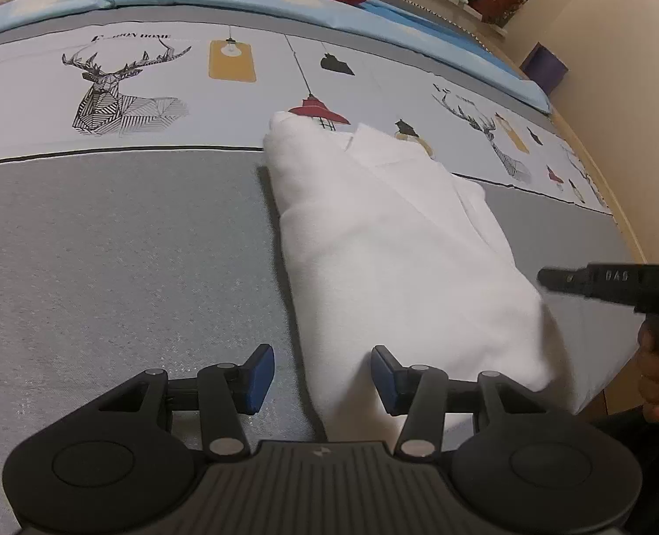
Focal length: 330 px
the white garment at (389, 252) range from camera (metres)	0.21
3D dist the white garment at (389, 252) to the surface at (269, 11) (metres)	0.58
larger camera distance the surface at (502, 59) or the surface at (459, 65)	surface at (502, 59)
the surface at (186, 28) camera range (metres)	0.37
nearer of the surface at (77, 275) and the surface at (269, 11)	surface at (77, 275)
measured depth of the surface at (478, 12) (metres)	1.10
